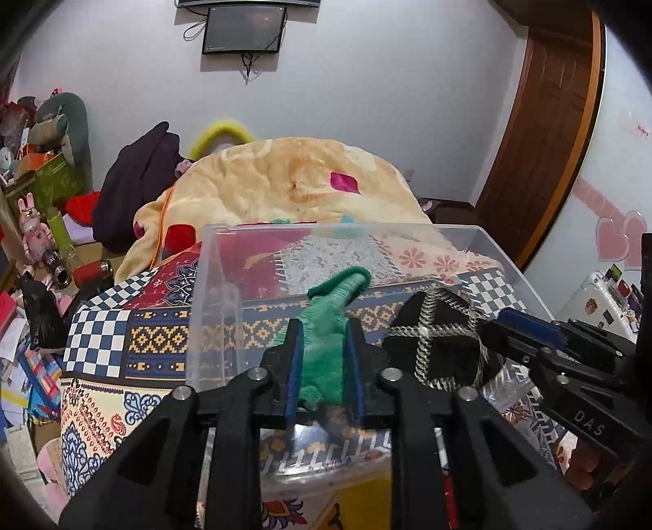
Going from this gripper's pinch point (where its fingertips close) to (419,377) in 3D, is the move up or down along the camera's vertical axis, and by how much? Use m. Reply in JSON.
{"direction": "down", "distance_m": 0.043}

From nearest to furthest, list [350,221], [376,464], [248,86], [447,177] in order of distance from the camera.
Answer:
[376,464] < [350,221] < [248,86] < [447,177]

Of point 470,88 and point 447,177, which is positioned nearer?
point 470,88

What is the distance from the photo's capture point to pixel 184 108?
3.307 feet

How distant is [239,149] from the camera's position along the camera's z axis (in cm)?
65.1

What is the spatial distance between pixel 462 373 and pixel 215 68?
4.913ft

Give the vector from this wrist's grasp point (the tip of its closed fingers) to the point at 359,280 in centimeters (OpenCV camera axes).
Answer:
(2.2, -2.3, 3.8)

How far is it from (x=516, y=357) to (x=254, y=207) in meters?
0.572

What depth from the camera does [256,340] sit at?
0.185m

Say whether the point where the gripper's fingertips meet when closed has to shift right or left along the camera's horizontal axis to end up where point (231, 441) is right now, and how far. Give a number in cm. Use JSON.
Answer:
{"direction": "left", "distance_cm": 2.4}

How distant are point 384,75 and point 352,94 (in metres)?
0.253

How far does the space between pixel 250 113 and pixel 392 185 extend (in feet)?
3.137

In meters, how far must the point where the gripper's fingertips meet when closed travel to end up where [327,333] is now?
0.004

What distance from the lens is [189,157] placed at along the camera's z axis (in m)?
1.195

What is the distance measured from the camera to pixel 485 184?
190.7 centimetres

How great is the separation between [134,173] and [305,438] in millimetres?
744

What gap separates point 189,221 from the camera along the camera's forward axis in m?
0.478

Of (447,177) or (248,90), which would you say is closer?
(248,90)

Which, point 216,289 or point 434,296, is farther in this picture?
point 434,296

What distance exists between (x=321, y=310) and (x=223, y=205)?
50.9cm

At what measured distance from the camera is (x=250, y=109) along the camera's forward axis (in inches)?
45.20

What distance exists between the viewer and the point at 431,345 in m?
0.163

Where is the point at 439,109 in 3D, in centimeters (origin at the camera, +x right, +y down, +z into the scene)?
(80.3, -110.0, 141.0)

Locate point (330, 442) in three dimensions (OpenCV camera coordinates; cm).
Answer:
(0.3, 11.8, 13.4)

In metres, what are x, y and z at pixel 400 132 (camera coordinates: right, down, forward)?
(0.504, -0.893, 1.492)

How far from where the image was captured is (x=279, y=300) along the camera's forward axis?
0.707 feet

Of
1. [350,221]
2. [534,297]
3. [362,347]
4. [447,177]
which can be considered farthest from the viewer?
[447,177]
